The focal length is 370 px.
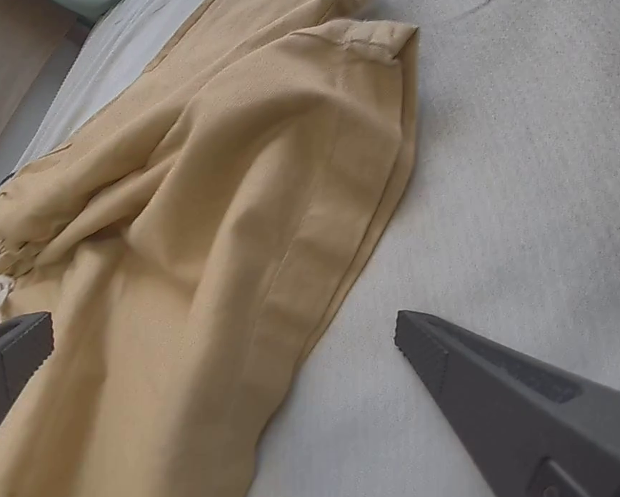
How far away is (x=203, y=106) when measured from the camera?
0.13 m

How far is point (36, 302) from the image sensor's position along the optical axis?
269 millimetres

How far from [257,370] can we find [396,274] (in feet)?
0.16

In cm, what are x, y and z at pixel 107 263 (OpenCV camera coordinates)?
(-11.9, 1.4, 20.4)

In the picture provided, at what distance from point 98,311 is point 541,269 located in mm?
206

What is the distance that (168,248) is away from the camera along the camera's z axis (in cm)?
15.0

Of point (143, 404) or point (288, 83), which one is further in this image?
point (143, 404)

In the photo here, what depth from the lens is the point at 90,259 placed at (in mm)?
202

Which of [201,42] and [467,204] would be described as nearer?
[467,204]

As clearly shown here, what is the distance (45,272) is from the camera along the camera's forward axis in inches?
10.93

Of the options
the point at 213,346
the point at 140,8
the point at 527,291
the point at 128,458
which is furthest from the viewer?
the point at 140,8

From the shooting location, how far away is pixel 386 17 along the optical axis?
0.14 metres

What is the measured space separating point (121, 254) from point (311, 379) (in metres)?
0.15

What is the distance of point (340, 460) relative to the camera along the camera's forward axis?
0.10 m

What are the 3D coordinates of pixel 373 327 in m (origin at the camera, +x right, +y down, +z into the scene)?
(0.018, 0.023, 0.110)

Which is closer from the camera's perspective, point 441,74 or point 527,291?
point 527,291

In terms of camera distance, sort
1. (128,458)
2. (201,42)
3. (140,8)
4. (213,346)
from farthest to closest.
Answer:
(140,8), (201,42), (128,458), (213,346)

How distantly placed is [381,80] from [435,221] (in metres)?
0.05

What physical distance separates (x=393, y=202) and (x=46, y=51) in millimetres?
1334

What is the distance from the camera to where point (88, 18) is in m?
0.97

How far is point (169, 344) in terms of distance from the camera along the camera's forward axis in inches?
6.34

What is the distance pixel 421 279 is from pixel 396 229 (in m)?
0.02

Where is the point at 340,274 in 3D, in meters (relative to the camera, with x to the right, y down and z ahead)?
(0.009, 0.008, 0.116)
